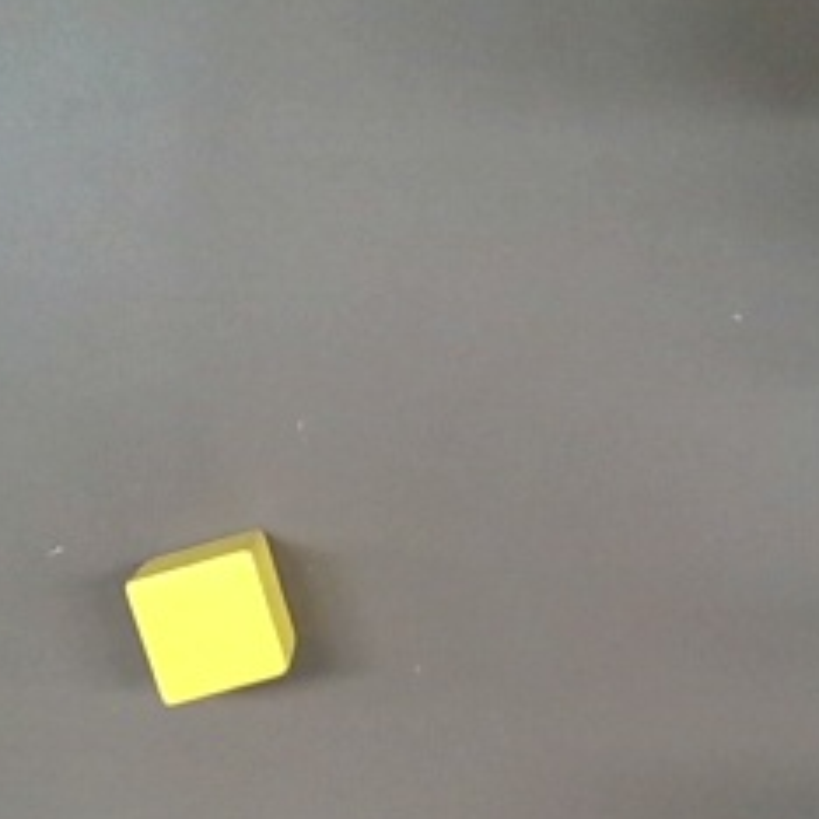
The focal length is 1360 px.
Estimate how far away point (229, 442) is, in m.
0.54
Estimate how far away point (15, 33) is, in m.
0.51
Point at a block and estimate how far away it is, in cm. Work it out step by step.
Location: (208, 607)
Endpoints: (143, 640), (284, 597)
Apparent size = sqrt((284 - 143)^2 + (640 - 597)^2) = 147 px
Physical size: about 5.5 cm
Distance = focal length * physical size / apparent size = 1360 * 5.5 / 147 = 50.9 cm
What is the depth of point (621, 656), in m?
0.55
